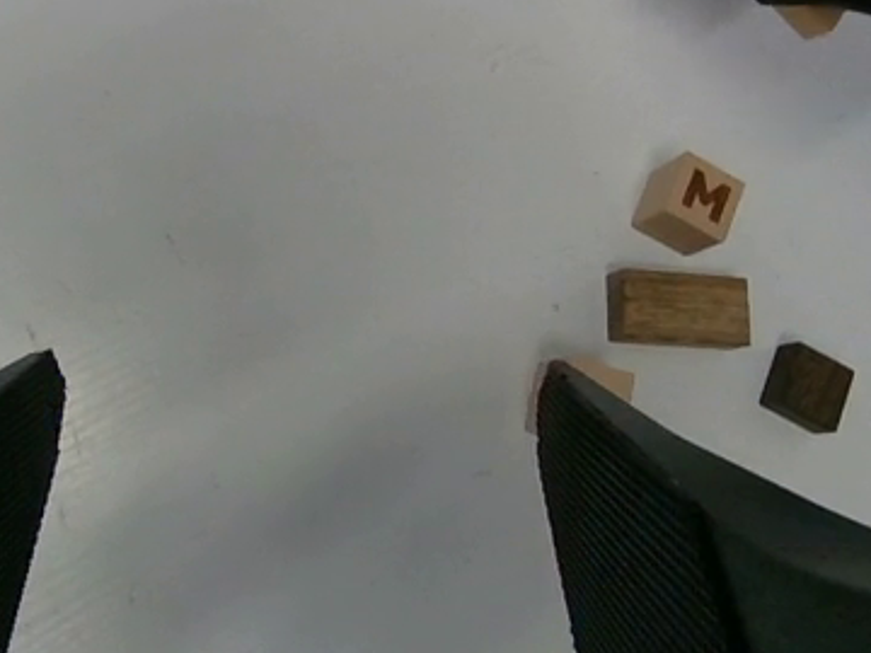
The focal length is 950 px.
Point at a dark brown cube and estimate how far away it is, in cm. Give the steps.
Pixel: (809, 388)
Endpoints: (767, 374), (845, 400)
Size in pixels = √((845 - 767)² + (400 - 374)²) = 82 px
Real size ≈ 3.4 cm
Distance = focal length × real size / size in pixels = 950 × 3.4 / 82 = 39.4 cm
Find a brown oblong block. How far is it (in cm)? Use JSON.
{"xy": [678, 308], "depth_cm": 39.8}
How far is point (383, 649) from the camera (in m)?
0.361
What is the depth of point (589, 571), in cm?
11.6
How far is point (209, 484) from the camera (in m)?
0.361
